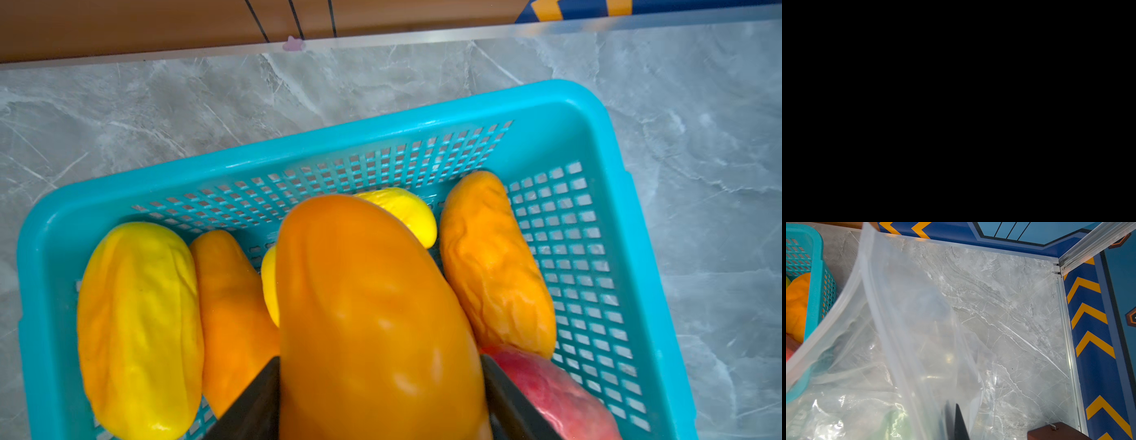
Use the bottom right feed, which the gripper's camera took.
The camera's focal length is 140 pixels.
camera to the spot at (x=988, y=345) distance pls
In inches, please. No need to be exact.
14 in
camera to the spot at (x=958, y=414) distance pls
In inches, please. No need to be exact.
3 in
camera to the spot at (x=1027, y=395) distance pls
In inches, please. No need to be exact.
14 in
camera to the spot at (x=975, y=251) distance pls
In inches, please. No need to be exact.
16 in
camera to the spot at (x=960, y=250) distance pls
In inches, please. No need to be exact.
16 in
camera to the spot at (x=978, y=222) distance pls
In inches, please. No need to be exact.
15 in
